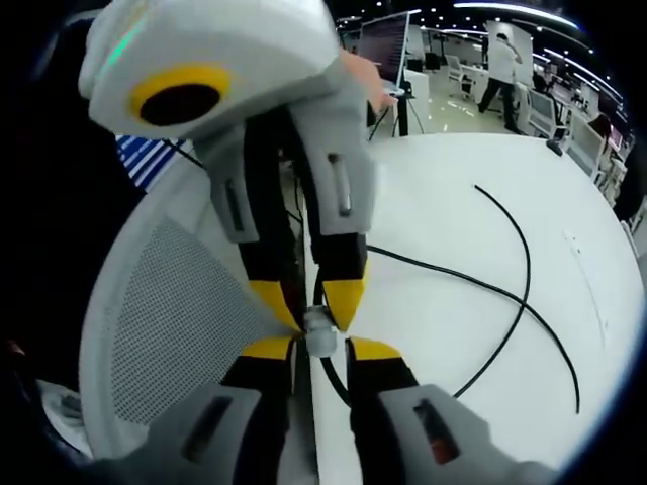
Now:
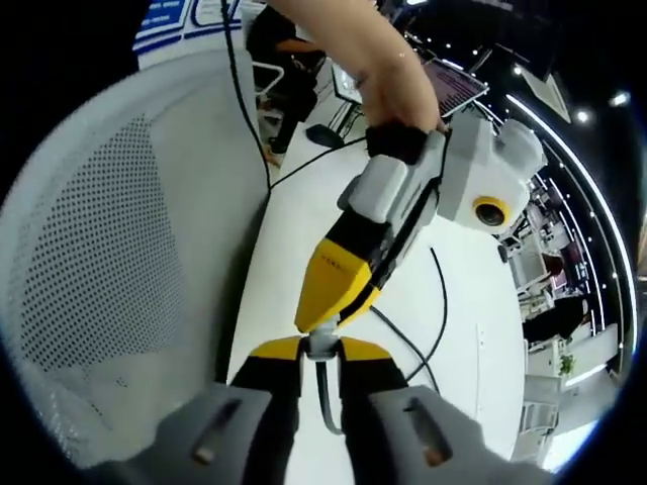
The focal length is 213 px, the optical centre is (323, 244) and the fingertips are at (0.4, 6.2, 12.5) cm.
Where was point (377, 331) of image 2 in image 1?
[458, 293]
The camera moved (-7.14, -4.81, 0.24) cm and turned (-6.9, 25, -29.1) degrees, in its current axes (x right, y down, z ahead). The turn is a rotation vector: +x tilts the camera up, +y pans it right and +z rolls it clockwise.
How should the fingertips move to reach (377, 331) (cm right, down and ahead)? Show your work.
In image 1: (458, 293)
Lens distortion: too large to triangulate
Estimated depth: about 30.5 cm
Right of the camera: about 8.5 cm
Down from the camera: about 13.6 cm
From the fingertips = (right, down, depth) - fingertips = (8.5, 13.6, 30.5) - (0.4, 6.2, 12.5) = (8.1, 7.4, 18.0) cm
Between the fingers? no
